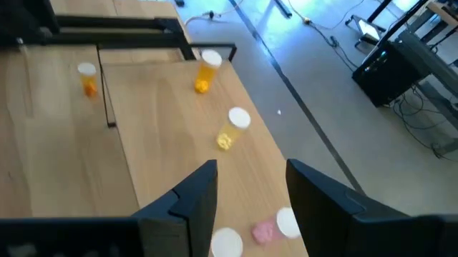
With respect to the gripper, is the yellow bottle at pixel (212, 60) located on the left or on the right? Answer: Left.
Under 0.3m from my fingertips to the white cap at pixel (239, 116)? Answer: Yep.
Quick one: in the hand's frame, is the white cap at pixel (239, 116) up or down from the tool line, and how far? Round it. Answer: Down: 0.02m.
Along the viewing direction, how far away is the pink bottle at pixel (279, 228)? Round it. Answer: 0.20m.
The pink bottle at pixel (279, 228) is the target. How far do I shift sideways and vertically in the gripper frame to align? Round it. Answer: Right: 0.03m / down: 0.10m.
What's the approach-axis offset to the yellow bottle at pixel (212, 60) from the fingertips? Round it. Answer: 0.21m.
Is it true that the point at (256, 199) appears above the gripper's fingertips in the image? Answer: Nope.
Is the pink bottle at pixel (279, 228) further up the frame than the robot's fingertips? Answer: Nope.
